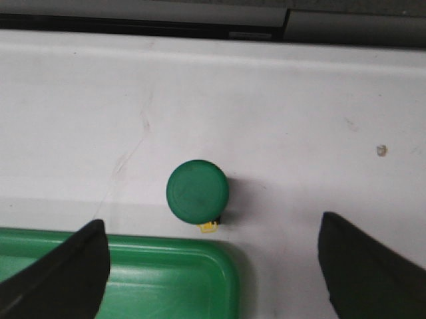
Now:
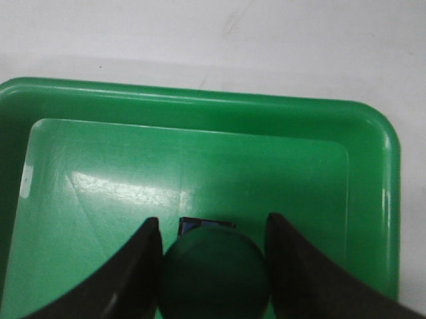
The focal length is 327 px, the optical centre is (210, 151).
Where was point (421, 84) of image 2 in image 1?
[274, 214]
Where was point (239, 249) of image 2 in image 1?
moved
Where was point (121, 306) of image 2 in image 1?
on the gripper
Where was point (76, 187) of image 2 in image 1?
out of view
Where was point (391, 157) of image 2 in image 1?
[230, 291]
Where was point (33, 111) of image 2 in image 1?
out of view
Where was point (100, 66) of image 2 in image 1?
[11, 205]
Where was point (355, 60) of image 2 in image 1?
hidden
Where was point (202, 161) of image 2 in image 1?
hidden
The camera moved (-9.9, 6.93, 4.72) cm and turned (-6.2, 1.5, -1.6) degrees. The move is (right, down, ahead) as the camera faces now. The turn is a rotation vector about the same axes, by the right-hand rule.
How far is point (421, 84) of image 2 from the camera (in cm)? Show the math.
Match in image 1: (274, 214)
Lens distortion: small
Without the rotation = (274, 214) rotated by (6.2, -1.5, 1.6) degrees = (263, 179)
Shift in x = 263 - 421 = -158 px
Pixels from centre = 263 - 210 = 53 px
Depth = (focal length * move right - pixels from centre * move ahead) / shift = (327 * (-9.9) - 53 * 4.72) / (-158) = (-3237.3 - 250.16) / (-158) = -3487.46 / (-158) = 22.1 cm
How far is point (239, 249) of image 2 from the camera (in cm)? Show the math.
Match in image 1: it moved, so can't triangulate
Depth by eye ~ 9.9 cm
